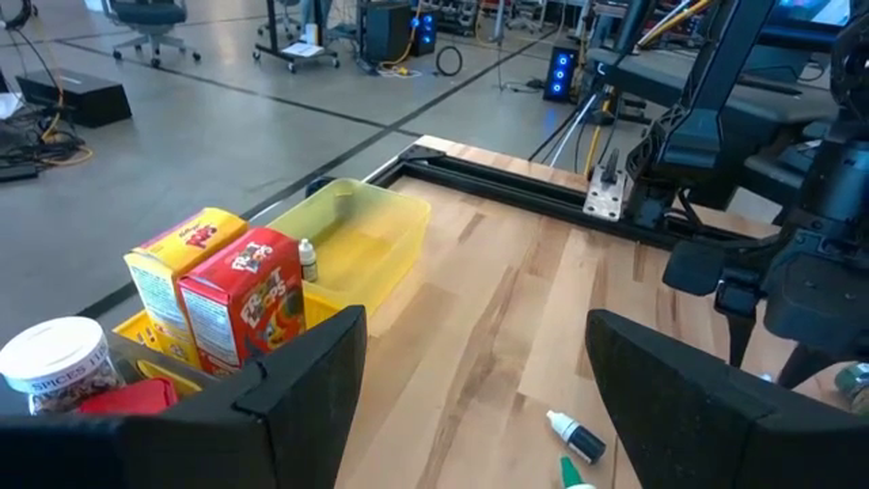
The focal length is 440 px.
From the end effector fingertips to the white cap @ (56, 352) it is 0.25 metres.
